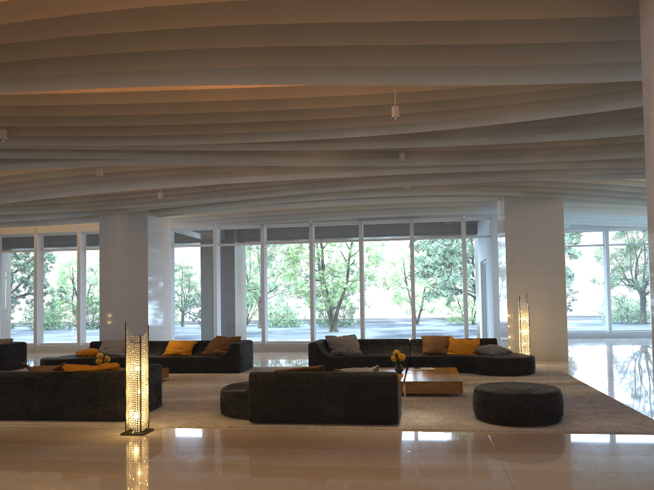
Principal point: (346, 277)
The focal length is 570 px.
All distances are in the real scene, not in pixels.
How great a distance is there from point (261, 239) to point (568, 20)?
11.6 meters

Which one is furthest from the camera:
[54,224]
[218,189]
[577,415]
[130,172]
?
[54,224]

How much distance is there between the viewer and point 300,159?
28.6 feet

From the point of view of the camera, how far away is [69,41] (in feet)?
17.1

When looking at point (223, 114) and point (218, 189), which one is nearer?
point (223, 114)

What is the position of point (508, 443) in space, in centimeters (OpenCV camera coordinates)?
(152, 157, 534)

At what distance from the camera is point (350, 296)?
15577 millimetres

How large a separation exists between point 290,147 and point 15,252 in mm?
12920

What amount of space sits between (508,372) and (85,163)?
764 cm

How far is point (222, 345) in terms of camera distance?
1132 cm

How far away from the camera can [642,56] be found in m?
4.59

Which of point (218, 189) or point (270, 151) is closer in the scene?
point (270, 151)

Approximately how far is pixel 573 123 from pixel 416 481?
5.44 m

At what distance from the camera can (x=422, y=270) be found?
50.3 feet

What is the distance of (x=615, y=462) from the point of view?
15.4 feet

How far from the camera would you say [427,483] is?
4226 mm

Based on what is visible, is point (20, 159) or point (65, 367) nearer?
point (65, 367)

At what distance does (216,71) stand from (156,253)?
365 inches

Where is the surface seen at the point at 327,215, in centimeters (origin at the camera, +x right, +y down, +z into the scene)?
(-49, -163, 1478)

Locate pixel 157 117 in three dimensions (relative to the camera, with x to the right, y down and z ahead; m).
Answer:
(-2.43, -2.05, 7.26)

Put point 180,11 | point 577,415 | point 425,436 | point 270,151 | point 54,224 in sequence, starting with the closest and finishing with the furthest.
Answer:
point 180,11 < point 425,436 < point 577,415 < point 270,151 < point 54,224

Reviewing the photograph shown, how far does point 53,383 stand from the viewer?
6.66 m

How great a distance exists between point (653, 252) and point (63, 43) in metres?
5.44
